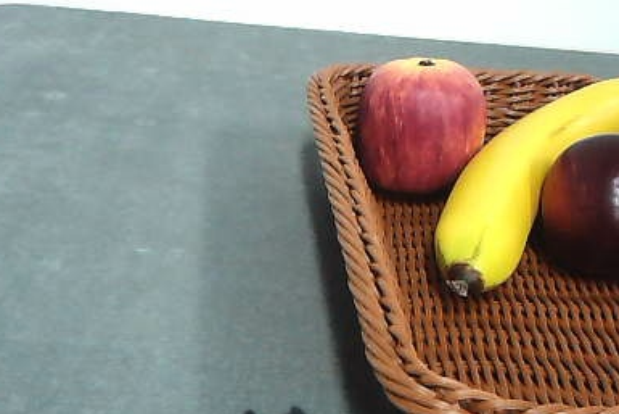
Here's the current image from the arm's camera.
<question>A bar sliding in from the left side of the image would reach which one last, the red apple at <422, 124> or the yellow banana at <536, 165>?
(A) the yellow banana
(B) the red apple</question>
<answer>(A)</answer>
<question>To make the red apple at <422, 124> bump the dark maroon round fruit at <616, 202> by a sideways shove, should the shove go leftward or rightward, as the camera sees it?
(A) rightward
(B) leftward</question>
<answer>(A)</answer>
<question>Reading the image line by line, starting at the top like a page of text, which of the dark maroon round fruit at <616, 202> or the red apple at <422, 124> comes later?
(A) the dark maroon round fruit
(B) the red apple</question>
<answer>(A)</answer>
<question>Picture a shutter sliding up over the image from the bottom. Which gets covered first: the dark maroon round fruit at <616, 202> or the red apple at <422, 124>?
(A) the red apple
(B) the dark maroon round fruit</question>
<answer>(B)</answer>
